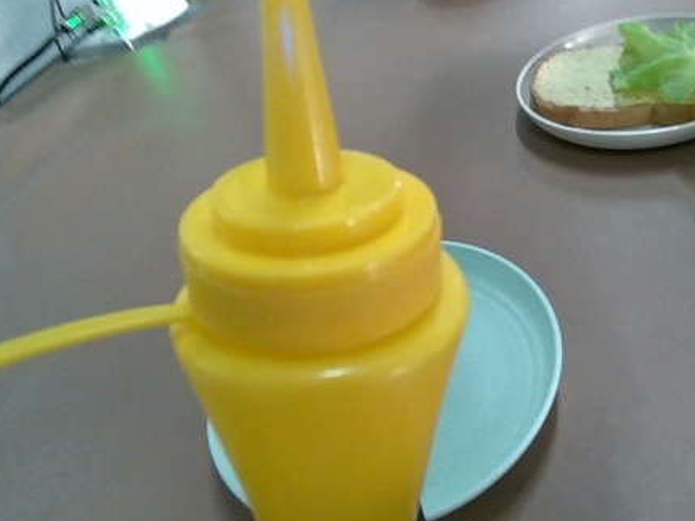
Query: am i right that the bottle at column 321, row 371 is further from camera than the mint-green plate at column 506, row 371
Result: nope
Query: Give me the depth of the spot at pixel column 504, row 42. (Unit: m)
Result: 0.662
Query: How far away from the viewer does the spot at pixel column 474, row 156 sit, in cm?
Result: 51.3
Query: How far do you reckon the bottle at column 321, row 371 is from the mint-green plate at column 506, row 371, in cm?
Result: 26.6
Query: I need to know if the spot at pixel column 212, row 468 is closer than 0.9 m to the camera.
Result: yep
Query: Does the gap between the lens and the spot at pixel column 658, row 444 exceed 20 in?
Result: nope
